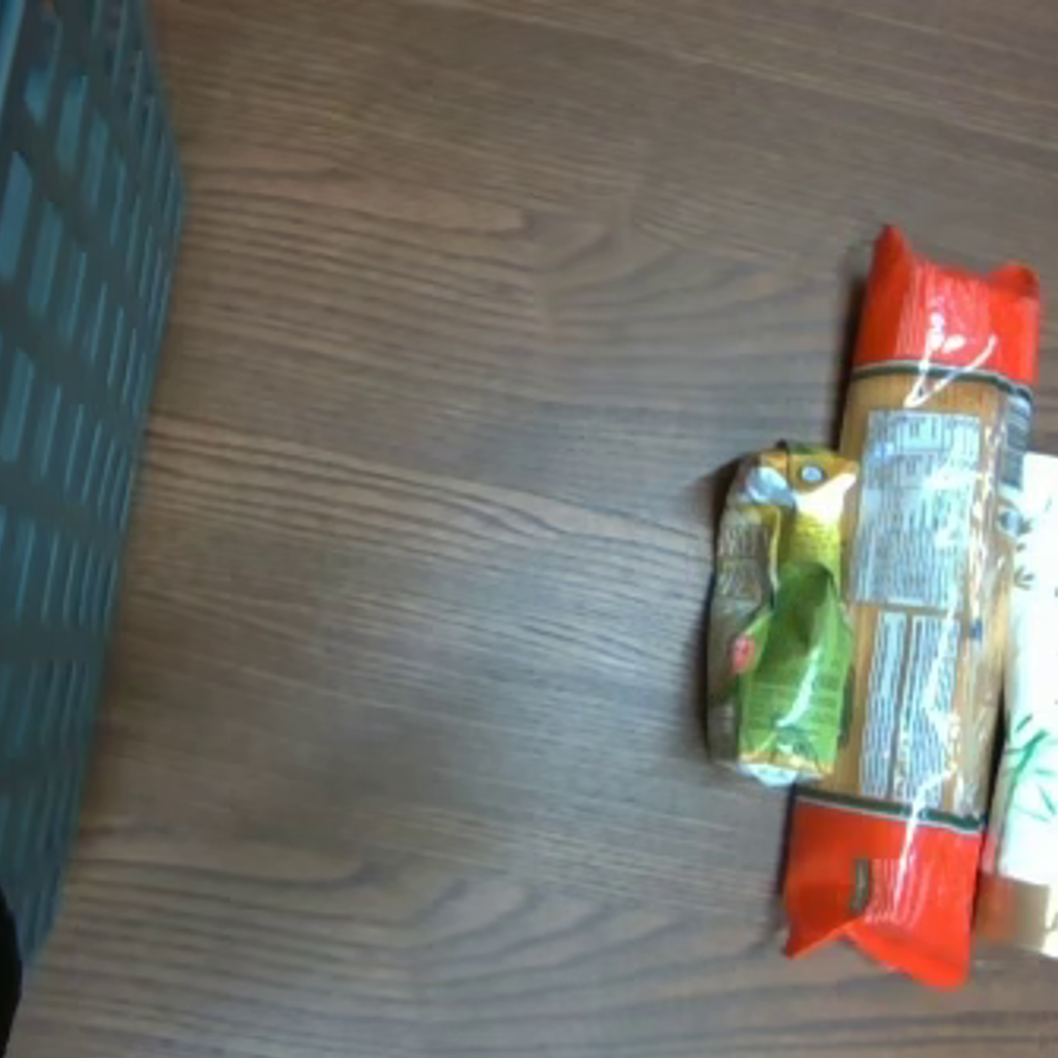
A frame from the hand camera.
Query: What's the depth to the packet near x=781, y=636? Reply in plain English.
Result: Roughly 39.2 centimetres.
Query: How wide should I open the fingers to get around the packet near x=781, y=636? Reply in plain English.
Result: roughly 5.4 centimetres
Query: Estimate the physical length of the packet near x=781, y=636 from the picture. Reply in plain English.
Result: Roughly 12.8 centimetres.
